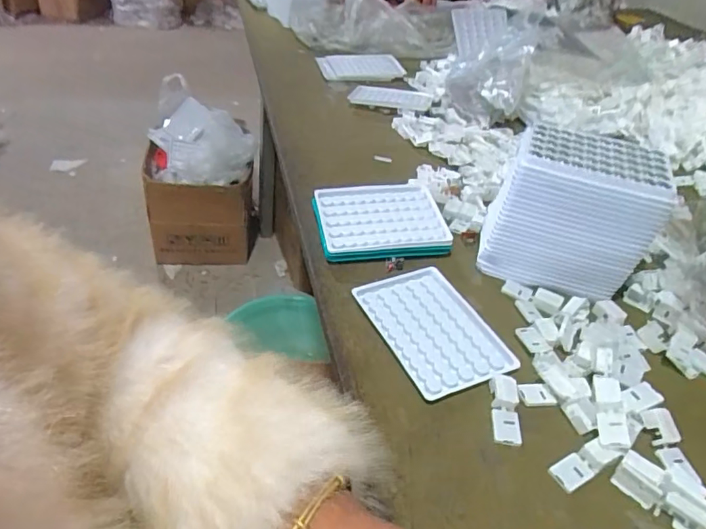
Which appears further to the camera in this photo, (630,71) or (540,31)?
(630,71)

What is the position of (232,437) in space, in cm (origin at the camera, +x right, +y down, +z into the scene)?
(-5.4, 7.8, 22.4)

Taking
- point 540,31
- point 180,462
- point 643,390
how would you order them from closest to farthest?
point 180,462 → point 643,390 → point 540,31

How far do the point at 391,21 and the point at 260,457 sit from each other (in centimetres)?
94.5

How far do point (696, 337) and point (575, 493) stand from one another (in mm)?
211

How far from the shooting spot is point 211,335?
28.9 centimetres

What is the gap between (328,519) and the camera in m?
0.211

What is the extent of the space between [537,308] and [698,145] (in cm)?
47.0

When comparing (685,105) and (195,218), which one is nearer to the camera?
(685,105)

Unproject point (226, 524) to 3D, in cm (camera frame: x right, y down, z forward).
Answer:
(-5.2, 10.7, 20.5)

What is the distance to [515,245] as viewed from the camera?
50.3 cm

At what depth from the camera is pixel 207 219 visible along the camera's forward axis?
4.540 ft

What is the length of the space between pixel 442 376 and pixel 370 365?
2.34 inches

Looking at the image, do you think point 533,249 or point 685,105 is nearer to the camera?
point 533,249

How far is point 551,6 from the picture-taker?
1332 millimetres

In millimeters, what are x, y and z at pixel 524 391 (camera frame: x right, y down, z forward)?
(135, 101, 412)

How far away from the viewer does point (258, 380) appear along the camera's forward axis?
0.260 m

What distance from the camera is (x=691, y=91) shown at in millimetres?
823

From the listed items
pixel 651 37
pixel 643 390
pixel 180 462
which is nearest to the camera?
pixel 180 462

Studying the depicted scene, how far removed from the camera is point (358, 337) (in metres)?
0.439

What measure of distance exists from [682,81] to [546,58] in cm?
21.5

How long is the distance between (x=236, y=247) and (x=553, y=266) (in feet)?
3.565

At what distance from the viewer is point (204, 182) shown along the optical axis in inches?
51.52
